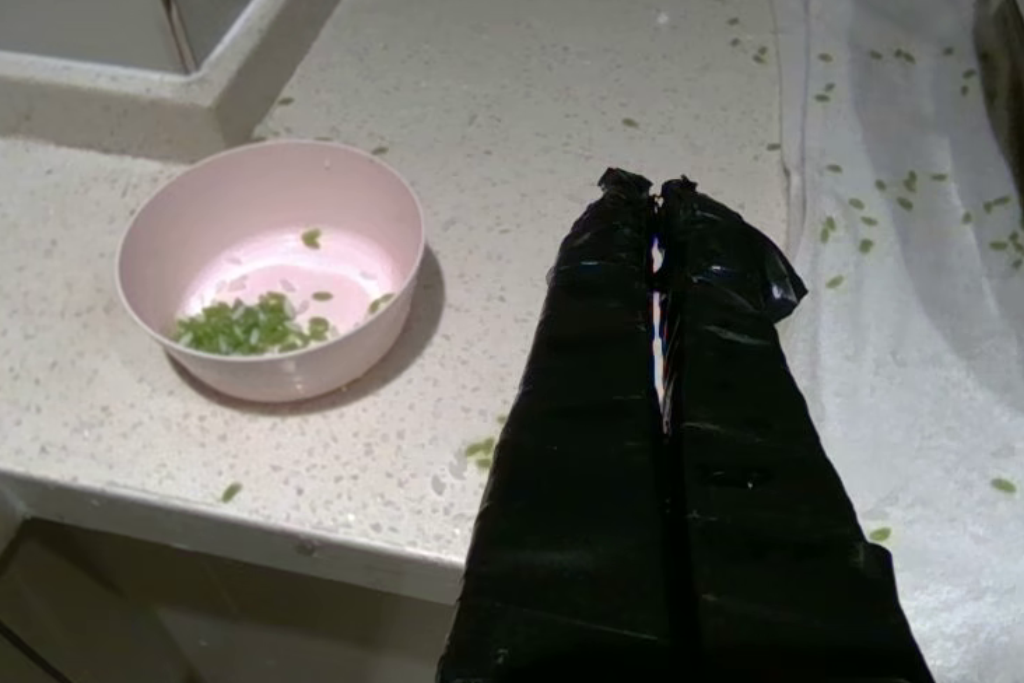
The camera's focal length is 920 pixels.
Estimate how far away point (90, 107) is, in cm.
43.3
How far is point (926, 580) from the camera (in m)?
0.315
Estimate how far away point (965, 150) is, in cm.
46.6
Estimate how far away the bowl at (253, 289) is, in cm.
38.0
